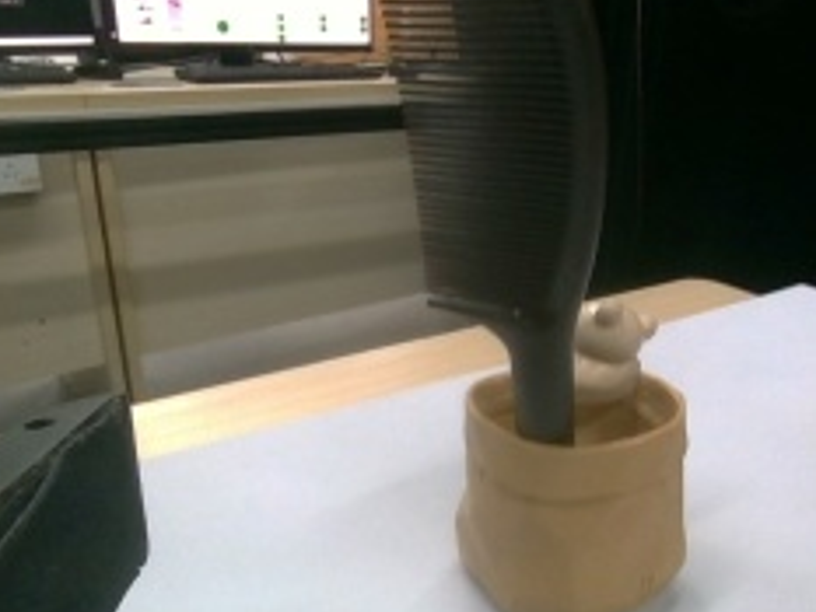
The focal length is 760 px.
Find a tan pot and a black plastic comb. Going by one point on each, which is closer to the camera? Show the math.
Tan pot: pixel (572, 508), depth: about 23.9 cm
Black plastic comb: pixel (495, 54), depth: about 17.5 cm
Depths: 17.5 < 23.9
Answer: black plastic comb
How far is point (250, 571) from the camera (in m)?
0.292
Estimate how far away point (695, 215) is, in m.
1.344
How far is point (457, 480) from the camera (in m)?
0.352
